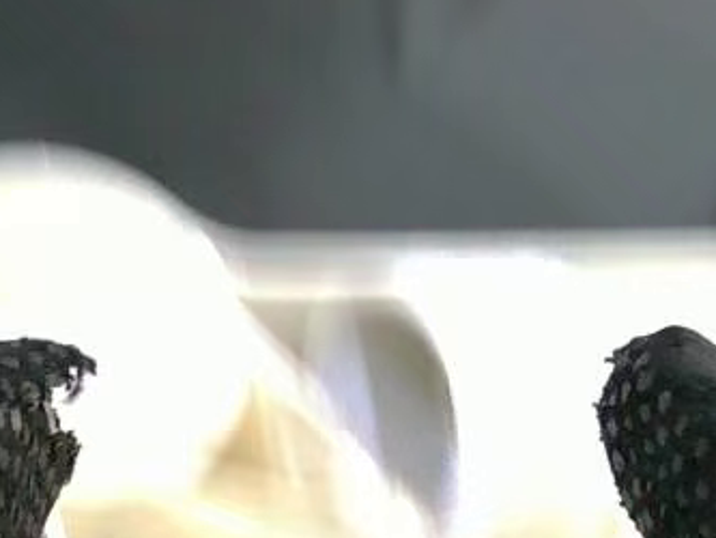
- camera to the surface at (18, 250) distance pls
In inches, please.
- Depth: 5.2 in.
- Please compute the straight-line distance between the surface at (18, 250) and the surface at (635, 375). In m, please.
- Looks like 0.090 m.
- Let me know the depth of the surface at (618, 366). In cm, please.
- I'd estimate 9.9 cm.
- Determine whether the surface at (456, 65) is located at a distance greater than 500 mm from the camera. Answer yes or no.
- No.
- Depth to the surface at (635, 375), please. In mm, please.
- That's 96 mm.
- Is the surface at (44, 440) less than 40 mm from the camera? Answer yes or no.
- No.
